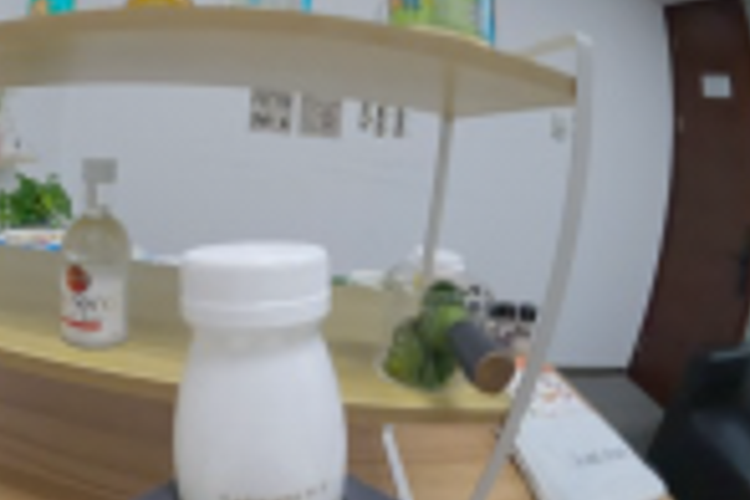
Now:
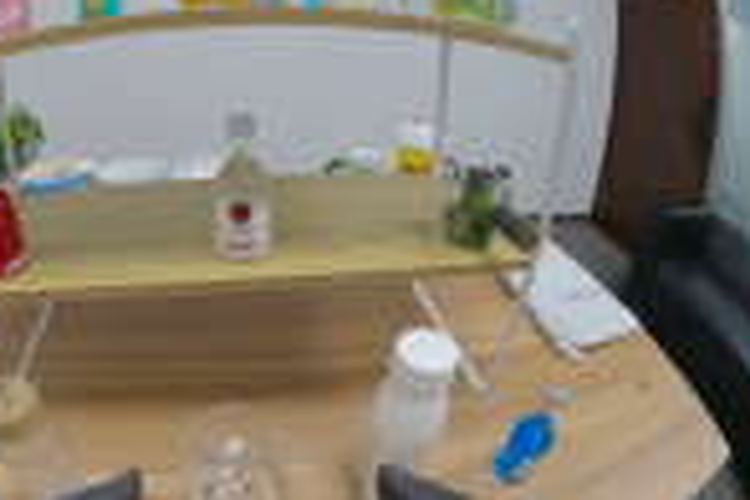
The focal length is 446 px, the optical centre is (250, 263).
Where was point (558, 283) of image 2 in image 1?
[572, 442]
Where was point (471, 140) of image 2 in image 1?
[515, 285]
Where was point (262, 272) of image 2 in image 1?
[96, 363]
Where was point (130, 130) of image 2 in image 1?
[167, 228]
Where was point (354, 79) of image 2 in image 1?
[400, 210]
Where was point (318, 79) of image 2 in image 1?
[363, 206]
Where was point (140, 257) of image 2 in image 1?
out of view
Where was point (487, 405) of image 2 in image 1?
out of view
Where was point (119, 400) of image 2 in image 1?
out of view
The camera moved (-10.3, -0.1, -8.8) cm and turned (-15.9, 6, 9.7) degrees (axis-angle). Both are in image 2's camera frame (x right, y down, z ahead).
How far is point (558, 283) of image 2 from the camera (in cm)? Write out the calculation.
Same point in image 1: (572, 442)
Lens distortion: too large to triangulate
Estimated depth ~ 52.5 cm
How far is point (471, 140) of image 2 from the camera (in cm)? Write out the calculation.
Same point in image 1: (515, 285)
Lens distortion: too large to triangulate
Estimated depth ~ 218.1 cm
